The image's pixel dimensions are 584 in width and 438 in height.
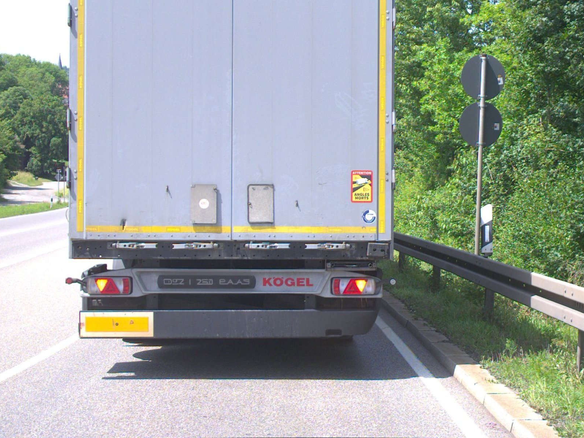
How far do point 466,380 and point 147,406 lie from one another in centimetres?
260

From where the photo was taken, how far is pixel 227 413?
858cm

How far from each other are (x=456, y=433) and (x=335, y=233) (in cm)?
218

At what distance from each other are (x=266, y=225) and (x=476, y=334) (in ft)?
10.6

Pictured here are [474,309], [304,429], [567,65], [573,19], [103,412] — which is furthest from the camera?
[567,65]

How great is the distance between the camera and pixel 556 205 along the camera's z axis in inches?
787

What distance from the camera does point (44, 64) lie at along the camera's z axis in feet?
31.7

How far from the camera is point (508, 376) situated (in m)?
9.55

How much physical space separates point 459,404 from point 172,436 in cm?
227

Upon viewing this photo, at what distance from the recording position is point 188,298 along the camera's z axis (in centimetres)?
1030

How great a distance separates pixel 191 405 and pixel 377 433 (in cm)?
167

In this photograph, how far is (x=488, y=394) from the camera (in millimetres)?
9119

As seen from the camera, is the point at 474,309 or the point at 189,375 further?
the point at 474,309

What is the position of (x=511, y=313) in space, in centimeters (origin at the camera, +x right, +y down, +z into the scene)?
(233, 100, 1325)

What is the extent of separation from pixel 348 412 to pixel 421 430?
31.7 inches

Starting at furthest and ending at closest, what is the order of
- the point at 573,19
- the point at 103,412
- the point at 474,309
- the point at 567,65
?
the point at 567,65 → the point at 573,19 → the point at 474,309 → the point at 103,412

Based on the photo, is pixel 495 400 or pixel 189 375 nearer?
pixel 495 400

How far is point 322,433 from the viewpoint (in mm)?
7946

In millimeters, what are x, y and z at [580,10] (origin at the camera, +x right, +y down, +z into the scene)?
(3832, -2752, 16562)

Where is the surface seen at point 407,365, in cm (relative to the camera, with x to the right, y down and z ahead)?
(102, 128, 1098)

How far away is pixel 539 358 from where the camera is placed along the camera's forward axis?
1039 centimetres

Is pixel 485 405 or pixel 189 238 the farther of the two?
pixel 189 238

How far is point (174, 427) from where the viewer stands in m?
8.13
